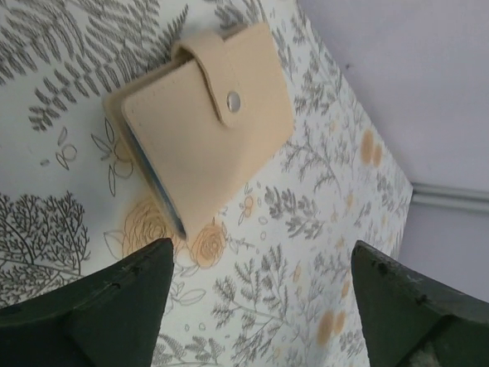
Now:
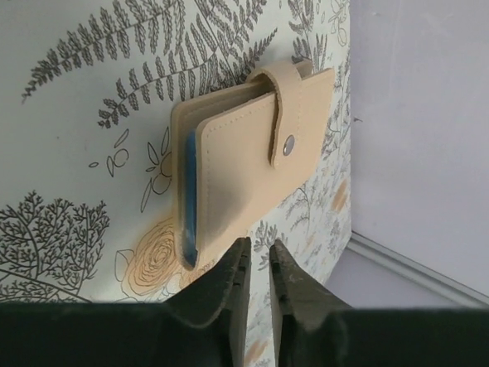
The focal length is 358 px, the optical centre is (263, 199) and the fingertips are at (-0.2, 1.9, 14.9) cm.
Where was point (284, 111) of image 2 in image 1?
[210, 71]
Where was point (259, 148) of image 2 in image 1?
[202, 112]
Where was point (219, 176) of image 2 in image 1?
[166, 145]
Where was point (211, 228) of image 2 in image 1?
[189, 198]
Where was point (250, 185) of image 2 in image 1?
[210, 147]
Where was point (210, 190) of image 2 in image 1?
[162, 159]
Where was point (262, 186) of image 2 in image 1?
[225, 146]
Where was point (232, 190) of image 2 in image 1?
[191, 156]
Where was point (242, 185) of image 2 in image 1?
[200, 149]
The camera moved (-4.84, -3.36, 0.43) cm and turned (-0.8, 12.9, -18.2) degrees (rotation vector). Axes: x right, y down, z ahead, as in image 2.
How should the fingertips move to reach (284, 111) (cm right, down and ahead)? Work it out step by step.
Same point in image 1: (210, 71)
Lens distortion: small
Corrected for the turn = (210, 71) rotated by (0.8, -12.9, 18.2) degrees = (171, 35)
Parallax in x = 171 - 284 = -113 px
Pixels from centre = 171 - 263 = -92 px
Depth = (focal length × move right - pixels from centre × move ahead) / parallax = (358 × (-4.84) - (-92) × 0.43) / (-113) = (-1732.72 - (-39.56)) / (-113) = -1693.16 / (-113) = 15.0 cm
Right of the camera = (x - centre x) × depth / focal length = (284 - 263) × 15.0 / 358 = 0.9 cm
Down from the camera = (y - centre y) × depth / focal length = (111 - 199) × 15.0 / 358 = -3.7 cm
Offset = (right, down, depth) - fingertips = (0.9, -3.7, 15.0) - (-0.2, 1.9, 14.9) = (1.1, -5.6, 0.1) cm
Between the fingers? no
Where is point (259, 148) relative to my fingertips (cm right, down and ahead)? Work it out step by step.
Same point in image 1: (202, 112)
Lens distortion: small
Corrected for the turn = (202, 112) rotated by (0.8, -12.9, 18.2) degrees = (149, 73)
Parallax in x = 149 - 259 = -110 px
Pixels from centre = 149 - 263 = -114 px
Depth = (focal length × move right - pixels from centre × move ahead) / parallax = (358 × (-4.84) - (-114) × 0.43) / (-110) = (-1732.72 - (-49.02)) / (-110) = -1683.7 / (-110) = 15.3 cm
Right of the camera = (x - centre x) × depth / focal length = (259 - 263) × 15.3 / 358 = -0.2 cm
Down from the camera = (y - centre y) × depth / focal length = (148 - 199) × 15.3 / 358 = -2.2 cm
Offset = (right, down, depth) - fingertips = (-0.2, -2.2, 15.3) - (-0.2, 1.9, 14.9) = (0.0, -4.1, 0.4) cm
Between the fingers? no
